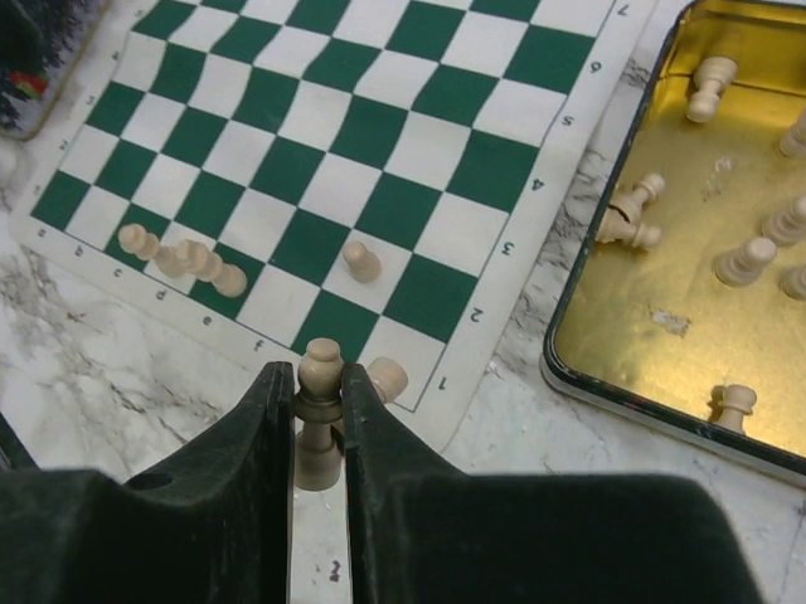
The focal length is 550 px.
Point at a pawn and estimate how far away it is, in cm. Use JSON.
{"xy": [742, 263], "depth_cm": 22.3}
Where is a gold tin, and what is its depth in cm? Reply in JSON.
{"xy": [660, 334], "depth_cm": 24.1}
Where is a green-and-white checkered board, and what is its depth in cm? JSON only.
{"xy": [301, 126], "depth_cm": 32.8}
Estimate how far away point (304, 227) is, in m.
0.310
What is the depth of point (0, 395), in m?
0.344
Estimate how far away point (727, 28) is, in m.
0.231
